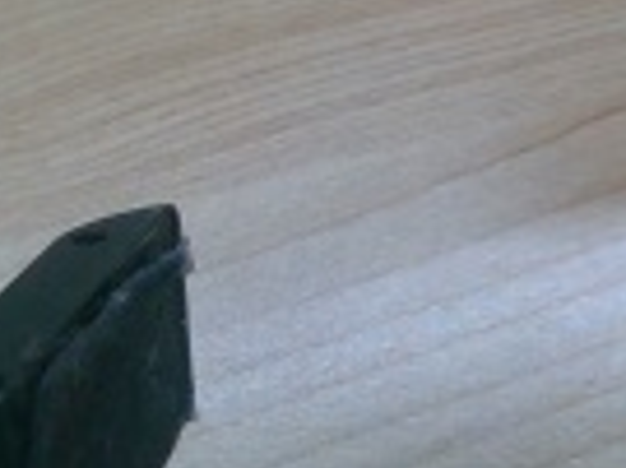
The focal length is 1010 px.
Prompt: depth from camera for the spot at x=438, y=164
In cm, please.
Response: 15.5 centimetres

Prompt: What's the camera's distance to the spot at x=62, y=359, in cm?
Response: 7.3 centimetres

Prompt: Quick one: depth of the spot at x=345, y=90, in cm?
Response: 16.2 centimetres

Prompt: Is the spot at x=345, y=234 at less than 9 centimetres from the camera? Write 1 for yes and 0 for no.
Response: 0

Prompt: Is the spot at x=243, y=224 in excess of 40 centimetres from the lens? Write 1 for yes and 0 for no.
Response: 0

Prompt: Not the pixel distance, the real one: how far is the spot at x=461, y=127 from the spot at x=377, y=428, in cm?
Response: 5.2 centimetres

